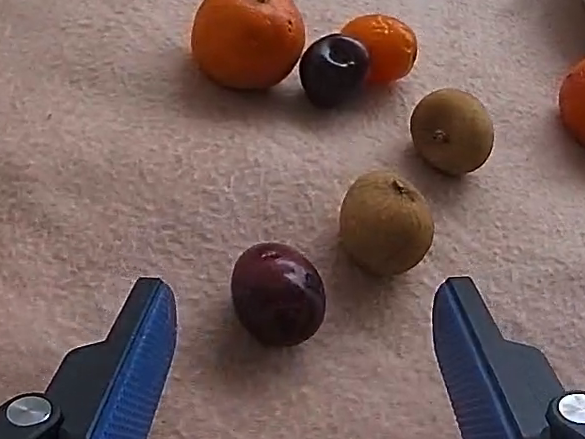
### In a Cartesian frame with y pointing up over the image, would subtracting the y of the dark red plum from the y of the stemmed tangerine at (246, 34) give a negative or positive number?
positive

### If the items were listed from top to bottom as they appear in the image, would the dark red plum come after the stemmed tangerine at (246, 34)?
yes

